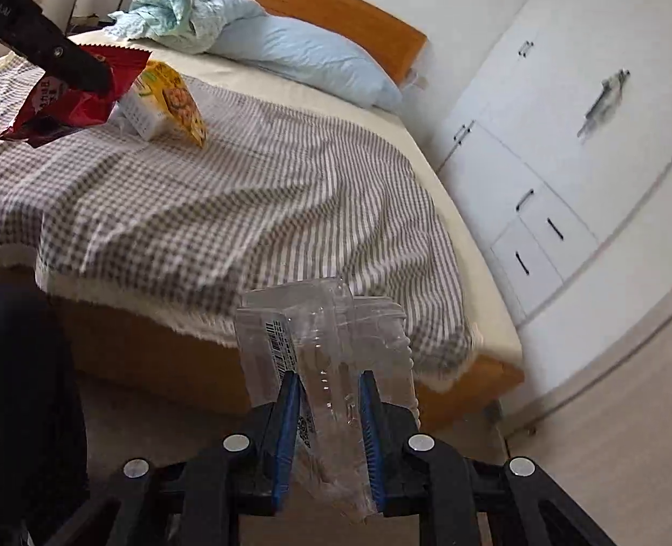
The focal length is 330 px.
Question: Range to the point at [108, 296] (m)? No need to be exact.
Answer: Looks like 0.35 m.

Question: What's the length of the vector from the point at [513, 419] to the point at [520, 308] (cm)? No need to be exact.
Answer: Just about 43 cm.

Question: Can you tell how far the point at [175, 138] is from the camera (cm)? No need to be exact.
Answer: The camera is 55 cm from the point at [175, 138].

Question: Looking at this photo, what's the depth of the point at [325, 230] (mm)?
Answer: Looks like 554 mm.

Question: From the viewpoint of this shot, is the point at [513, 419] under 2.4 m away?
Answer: Yes.

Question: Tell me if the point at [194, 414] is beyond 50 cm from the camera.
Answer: Yes.

